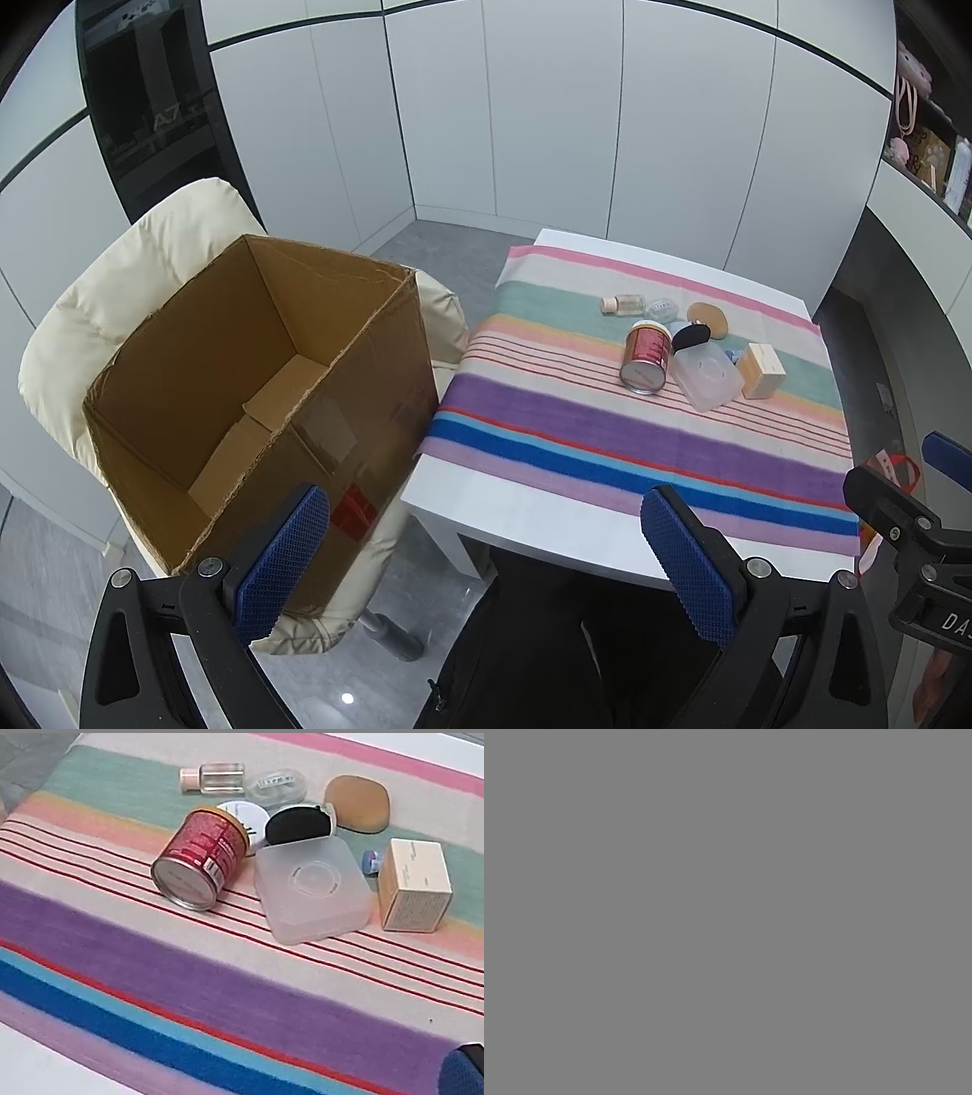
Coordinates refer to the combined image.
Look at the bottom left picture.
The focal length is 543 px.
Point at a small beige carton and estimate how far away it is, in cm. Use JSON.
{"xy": [415, 887], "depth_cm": 37.1}
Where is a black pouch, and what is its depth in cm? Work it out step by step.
Position in the image: (299, 823)
Edges: (264, 829), (330, 817)
Size in pixels = sqrt((330 - 264)^2 + (829 - 817)^2) = 67 px
True size ≈ 5.5 cm
Depth = focal length * true size / size in pixels = 543 * 5.5 / 67 = 44.6 cm
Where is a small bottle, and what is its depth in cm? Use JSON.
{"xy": [213, 777], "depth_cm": 50.3}
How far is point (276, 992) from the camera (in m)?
0.380
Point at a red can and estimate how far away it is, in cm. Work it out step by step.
Position in the image: (200, 856)
Edges: (173, 900), (232, 817)
Size in pixels = sqrt((232 - 173)^2 + (900 - 817)^2) = 102 px
True size ≈ 7.8 cm
Depth = focal length * true size / size in pixels = 543 * 7.8 / 102 = 41.5 cm
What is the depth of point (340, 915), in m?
0.399
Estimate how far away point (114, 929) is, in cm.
41.9
